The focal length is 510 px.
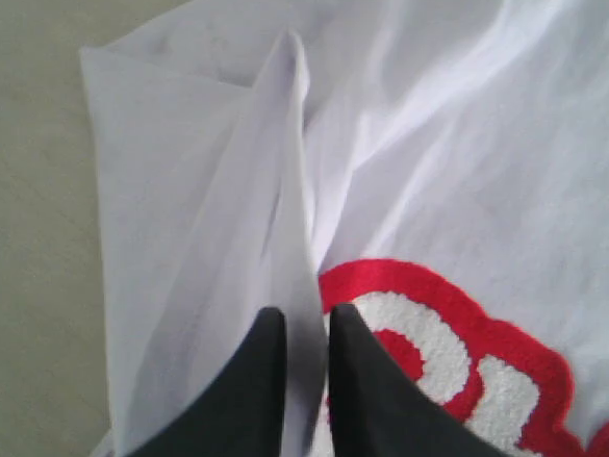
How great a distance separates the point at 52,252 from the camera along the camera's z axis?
0.565 feet

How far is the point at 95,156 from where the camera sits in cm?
17.4

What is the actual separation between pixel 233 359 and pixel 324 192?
75mm

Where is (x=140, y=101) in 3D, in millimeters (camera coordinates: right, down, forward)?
(-56, -43, 173)

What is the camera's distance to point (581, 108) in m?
0.180

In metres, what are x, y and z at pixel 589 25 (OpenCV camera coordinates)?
(0.099, -0.070, 0.175)

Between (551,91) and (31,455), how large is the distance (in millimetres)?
211

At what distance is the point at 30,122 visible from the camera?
0.176m

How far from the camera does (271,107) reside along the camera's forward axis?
16.8 centimetres

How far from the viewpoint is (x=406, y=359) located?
0.171m

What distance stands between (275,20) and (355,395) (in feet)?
0.458

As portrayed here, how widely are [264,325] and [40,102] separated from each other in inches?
4.99

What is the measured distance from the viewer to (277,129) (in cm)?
16.7

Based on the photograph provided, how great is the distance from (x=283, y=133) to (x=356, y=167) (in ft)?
0.090

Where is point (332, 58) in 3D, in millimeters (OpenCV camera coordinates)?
(9, -55, 165)

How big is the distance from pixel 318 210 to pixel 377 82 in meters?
0.043

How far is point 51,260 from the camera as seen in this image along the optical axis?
172 mm

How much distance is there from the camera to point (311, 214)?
157 millimetres
